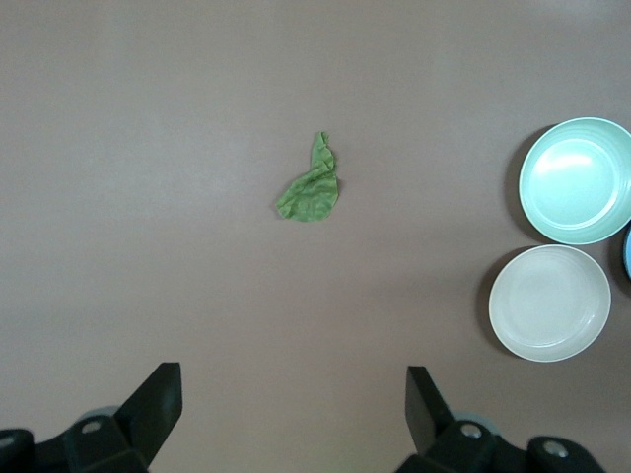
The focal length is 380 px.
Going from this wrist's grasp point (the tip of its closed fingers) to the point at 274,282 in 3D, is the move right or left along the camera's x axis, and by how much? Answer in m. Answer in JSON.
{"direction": "left", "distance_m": 0.063}

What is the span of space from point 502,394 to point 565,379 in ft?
0.367

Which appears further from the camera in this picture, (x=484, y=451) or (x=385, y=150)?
(x=385, y=150)

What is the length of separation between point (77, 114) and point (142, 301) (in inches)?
12.62

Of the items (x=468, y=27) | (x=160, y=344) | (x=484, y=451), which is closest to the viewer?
(x=484, y=451)

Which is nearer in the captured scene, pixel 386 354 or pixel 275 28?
pixel 275 28

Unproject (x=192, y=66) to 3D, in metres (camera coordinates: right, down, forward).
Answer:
(-0.199, -0.276, 0.601)

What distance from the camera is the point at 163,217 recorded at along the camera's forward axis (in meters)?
0.629

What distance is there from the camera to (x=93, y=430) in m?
0.106

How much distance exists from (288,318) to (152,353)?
0.801 ft

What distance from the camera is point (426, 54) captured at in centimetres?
59.8

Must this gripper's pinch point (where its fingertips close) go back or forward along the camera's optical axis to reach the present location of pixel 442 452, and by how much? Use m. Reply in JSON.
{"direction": "back", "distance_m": 0.068}

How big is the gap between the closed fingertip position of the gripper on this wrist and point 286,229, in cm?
47.6

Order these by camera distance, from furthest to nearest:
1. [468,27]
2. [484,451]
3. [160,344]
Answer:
[160,344] > [468,27] > [484,451]

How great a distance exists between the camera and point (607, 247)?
63.2 cm

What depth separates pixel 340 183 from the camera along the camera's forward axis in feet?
2.044

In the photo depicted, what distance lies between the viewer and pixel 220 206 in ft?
2.059

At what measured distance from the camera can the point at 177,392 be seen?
0.488ft

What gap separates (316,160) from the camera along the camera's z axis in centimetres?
61.1

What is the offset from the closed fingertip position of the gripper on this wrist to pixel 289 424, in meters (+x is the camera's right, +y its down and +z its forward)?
(-0.041, 0.261, 0.505)

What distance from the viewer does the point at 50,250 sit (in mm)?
636

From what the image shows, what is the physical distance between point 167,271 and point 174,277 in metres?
0.015

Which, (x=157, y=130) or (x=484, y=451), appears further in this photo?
(x=157, y=130)

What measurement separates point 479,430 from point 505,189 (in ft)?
1.953

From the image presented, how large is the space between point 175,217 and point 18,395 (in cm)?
42.7

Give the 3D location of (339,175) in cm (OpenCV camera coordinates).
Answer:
(3.4, -10.5, 62.2)

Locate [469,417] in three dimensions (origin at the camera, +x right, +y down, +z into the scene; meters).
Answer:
(0.267, 0.312, 0.669)
